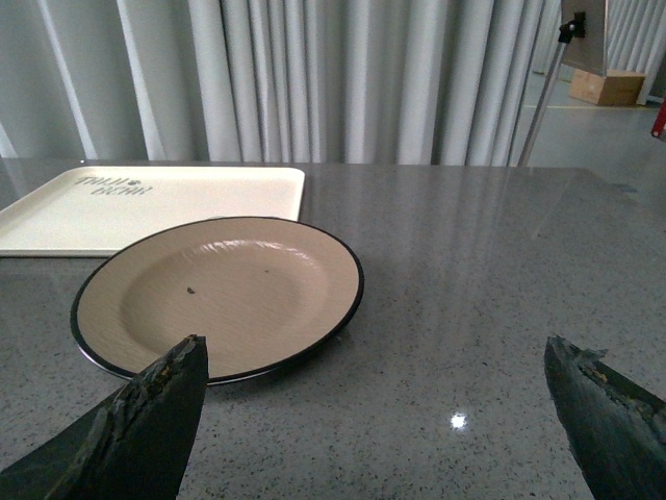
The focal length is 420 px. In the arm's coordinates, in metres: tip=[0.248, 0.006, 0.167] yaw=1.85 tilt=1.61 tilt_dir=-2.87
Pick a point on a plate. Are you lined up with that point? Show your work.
Plate: at (264, 286)
Going straight down, the gripper lands: below the image
Offset right in the image ≈ -0.073 m
Offset up in the image ≈ 0.236 m
Image right, in the arm's axes = (cos(yaw), sin(yaw)) = (cos(1.85), sin(1.85)) = (-0.276, 0.961)
Image up, in the arm's axes = (-sin(yaw), cos(yaw)) = (-0.961, -0.276)
Move = offset right * image right + offset up * image up = -0.073 * (-0.276, 0.961) + 0.236 * (-0.961, -0.276) = (-0.207, -0.135) m
Goal = tip + move = (0.248, 0.006) + (-0.207, -0.135) = (0.041, -0.129) m
Length of the move = sqrt((-0.207)^2 + (-0.135)^2) = 0.247 m
Lined up (within 0.02 m)? 0.247 >= 0.02, so no
